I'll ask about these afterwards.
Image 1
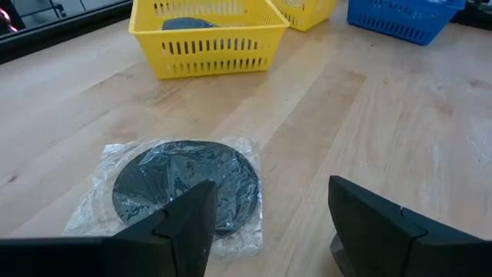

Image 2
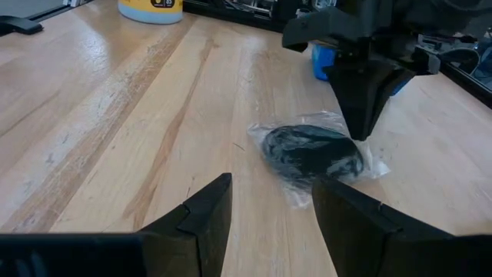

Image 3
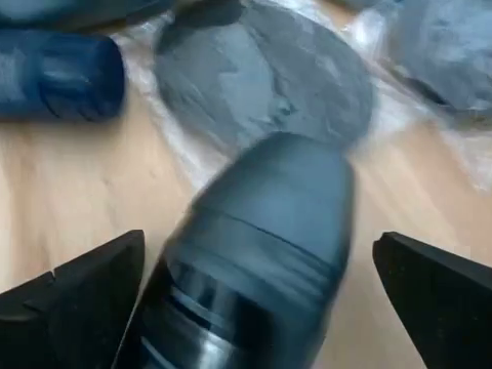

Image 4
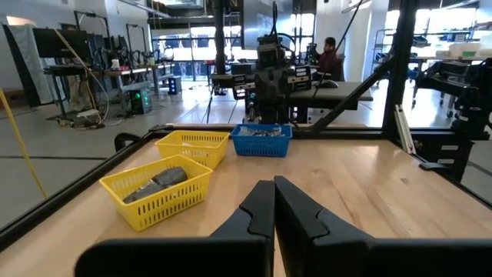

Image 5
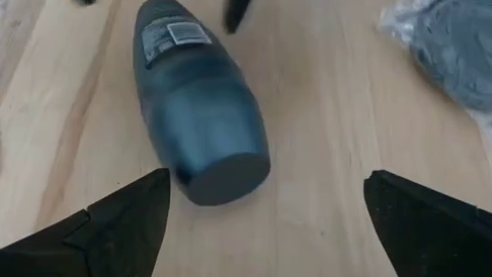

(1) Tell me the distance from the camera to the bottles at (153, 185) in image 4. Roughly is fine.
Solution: About 16 inches from the camera.
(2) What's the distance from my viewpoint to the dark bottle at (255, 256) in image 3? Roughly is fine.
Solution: I'd estimate 3 inches.
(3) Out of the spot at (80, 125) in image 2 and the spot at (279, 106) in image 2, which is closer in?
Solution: Looks like the spot at (80, 125) in image 2.
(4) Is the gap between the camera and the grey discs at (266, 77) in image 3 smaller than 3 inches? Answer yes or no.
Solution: No.
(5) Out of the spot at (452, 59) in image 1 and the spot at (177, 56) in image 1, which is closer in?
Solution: Closer: the spot at (177, 56) in image 1
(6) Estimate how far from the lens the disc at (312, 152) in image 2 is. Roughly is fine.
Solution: It's about 9 inches away.
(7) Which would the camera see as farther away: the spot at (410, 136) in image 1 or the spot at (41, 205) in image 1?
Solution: That would be the spot at (410, 136) in image 1.
